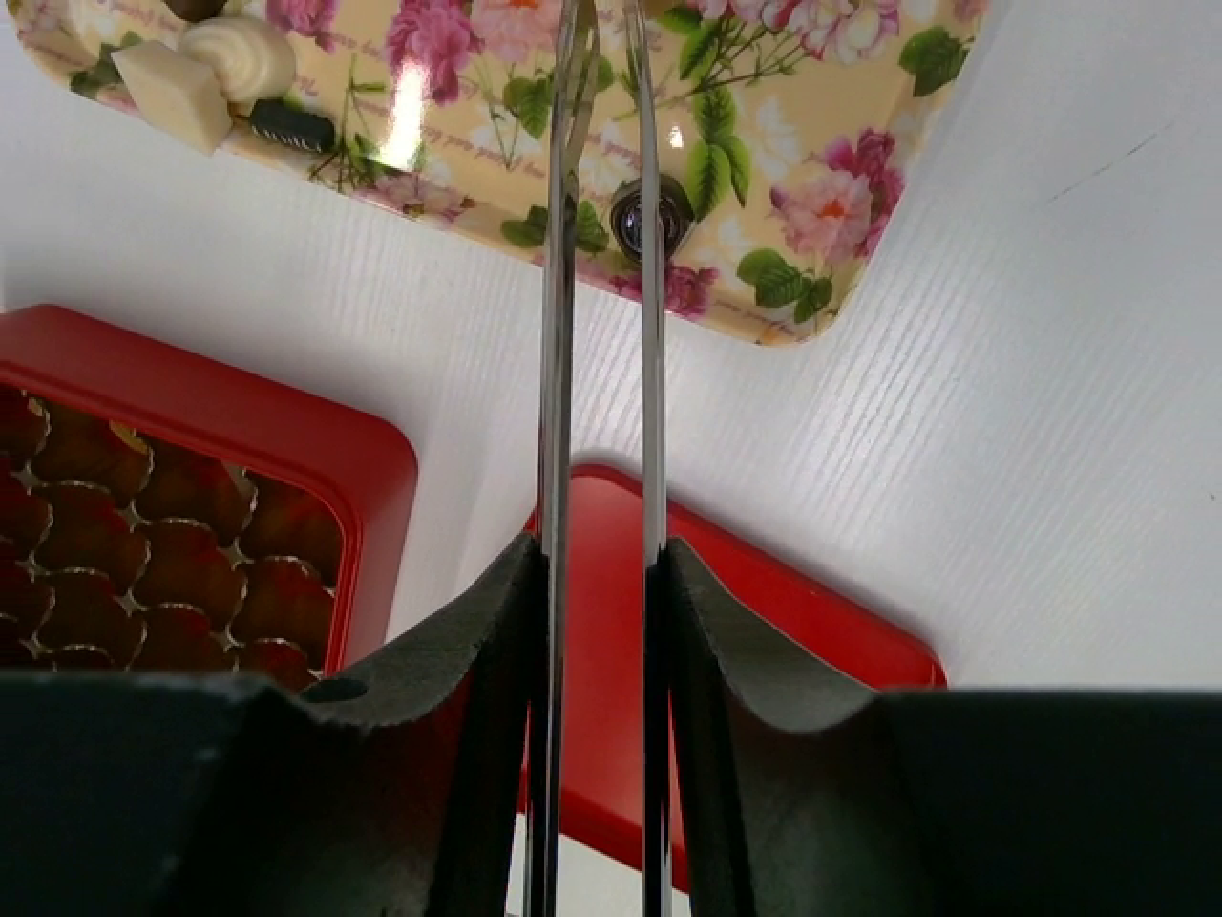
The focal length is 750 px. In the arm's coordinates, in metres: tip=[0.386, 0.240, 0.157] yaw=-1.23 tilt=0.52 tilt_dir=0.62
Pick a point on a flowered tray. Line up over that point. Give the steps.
Flowered tray: at (799, 106)
Where the gripper would land: (665, 371)
Error right in the picture ≈ 0.040 m
Error up in the picture ≈ 0.089 m
Picture right, in the arm's axes = (cos(yaw), sin(yaw)) = (cos(-1.23), sin(-1.23)) = (0.334, -0.942)
Picture up, in the arm's axes = (-sin(yaw), cos(yaw)) = (0.942, 0.334)
Move = error right × picture right + error up × picture up = 0.040 × (0.334, -0.942) + 0.089 × (0.942, 0.334) = (0.097, -0.008) m
New position = tip + move = (0.386, 0.240) + (0.097, -0.008) = (0.483, 0.232) m
Distance to move = √(0.097² + (-0.008)²) = 0.097 m
Already lined up (within 0.02 m)? 0.097 ≥ 0.02, so no
